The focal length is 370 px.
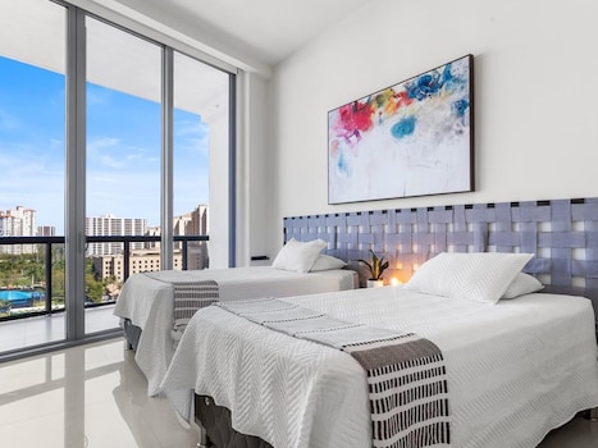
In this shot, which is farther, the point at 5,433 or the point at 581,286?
the point at 581,286

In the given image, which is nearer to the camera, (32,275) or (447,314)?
(447,314)

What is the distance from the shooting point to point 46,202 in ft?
10.2

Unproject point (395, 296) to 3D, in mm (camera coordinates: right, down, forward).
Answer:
(548, 425, 2241)

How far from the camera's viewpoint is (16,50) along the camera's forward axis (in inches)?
118

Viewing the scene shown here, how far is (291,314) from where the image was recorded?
65.7 inches

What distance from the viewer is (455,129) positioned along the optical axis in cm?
285

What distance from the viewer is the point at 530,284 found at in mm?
2253

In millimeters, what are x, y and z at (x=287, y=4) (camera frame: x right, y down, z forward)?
(-129, -2067, 3566)

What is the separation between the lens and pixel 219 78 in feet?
15.0

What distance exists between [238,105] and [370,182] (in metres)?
2.15

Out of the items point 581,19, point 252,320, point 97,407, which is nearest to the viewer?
point 252,320

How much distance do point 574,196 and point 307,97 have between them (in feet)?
8.93

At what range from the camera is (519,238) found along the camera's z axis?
2535 mm

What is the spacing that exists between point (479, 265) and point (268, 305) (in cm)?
124

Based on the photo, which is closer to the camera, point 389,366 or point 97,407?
point 389,366

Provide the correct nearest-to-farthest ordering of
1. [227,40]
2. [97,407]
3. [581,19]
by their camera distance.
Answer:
[97,407] → [581,19] → [227,40]

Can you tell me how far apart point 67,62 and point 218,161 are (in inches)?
74.7

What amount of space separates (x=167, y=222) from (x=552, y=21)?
136 inches

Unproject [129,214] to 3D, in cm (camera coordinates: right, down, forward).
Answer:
(-175, -10, 365)

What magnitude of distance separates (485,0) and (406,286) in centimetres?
203

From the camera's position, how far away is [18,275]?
10.4ft

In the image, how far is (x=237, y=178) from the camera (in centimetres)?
462
